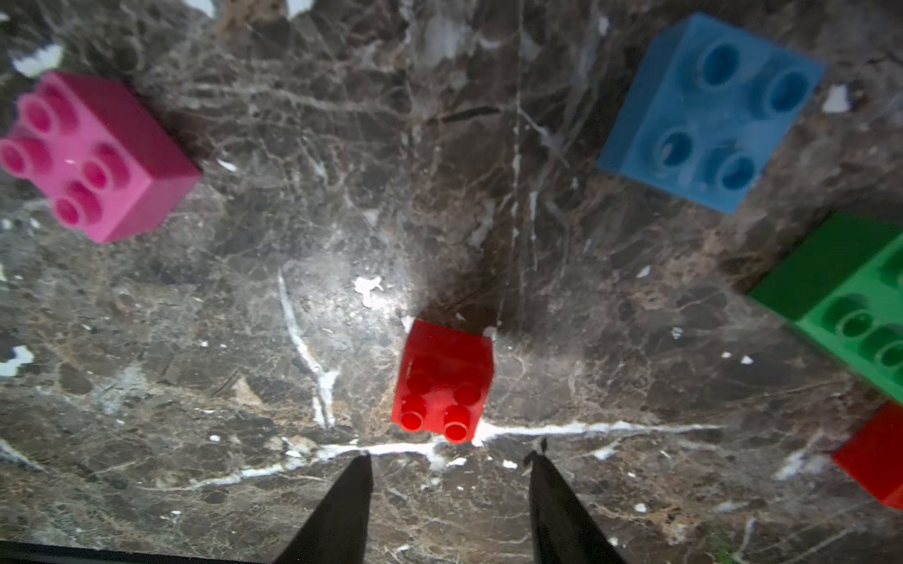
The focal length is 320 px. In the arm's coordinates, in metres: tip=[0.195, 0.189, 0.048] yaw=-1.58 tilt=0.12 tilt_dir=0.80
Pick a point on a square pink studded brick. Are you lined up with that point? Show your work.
Square pink studded brick: pixel (86, 144)
Going straight down, the gripper lands at: (453, 427)
Gap right in the image ≈ -0.102 m
Gap up in the image ≈ 0.085 m
Image right, in the arm's axes = (cos(yaw), sin(yaw)) = (cos(-1.58), sin(-1.58)) = (-0.009, -1.000)
Image up, in the arm's axes = (-sin(yaw), cos(yaw)) = (1.000, -0.009)
Move = gap right × image right + gap up × image up = -0.102 × (-0.009, -1.000) + 0.085 × (1.000, -0.009) = (0.086, 0.101) m
New position = tip + move = (0.195, 0.189) + (0.086, 0.101) = (0.281, 0.290) m
Distance to move = √(0.086² + 0.101²) = 0.133 m
Lined up (within 0.02 m)? 0.133 ≥ 0.02, so no
